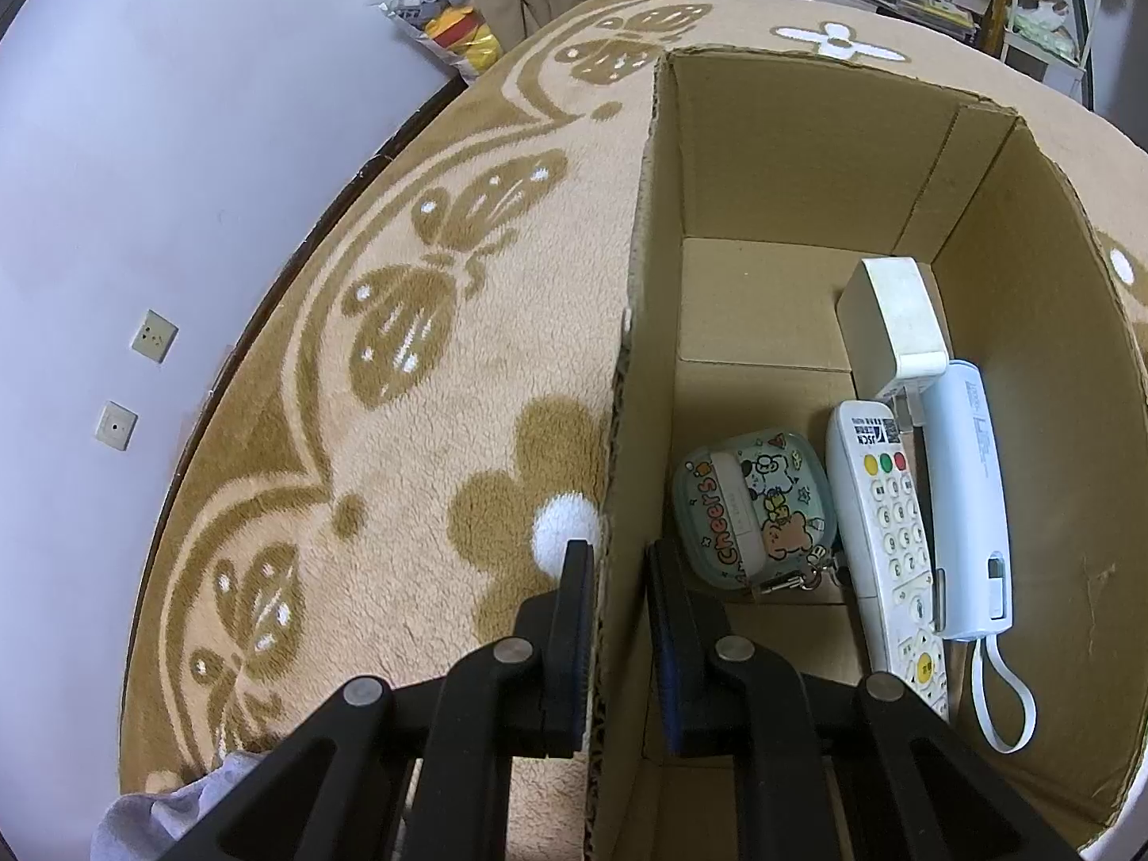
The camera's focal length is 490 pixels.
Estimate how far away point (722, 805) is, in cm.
14.4
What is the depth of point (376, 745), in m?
0.055
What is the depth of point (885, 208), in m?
0.176
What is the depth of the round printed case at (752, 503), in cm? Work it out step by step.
Physical span ~ 5.3 cm
Opposite edges: (740, 436), (768, 584)
Span in pixels = sqrt((768 - 740)**2 + (584 - 436)**2) = 151 px
Distance = focal length * physical span / span in pixels = 490 * 5.3 / 151 = 17.2 cm
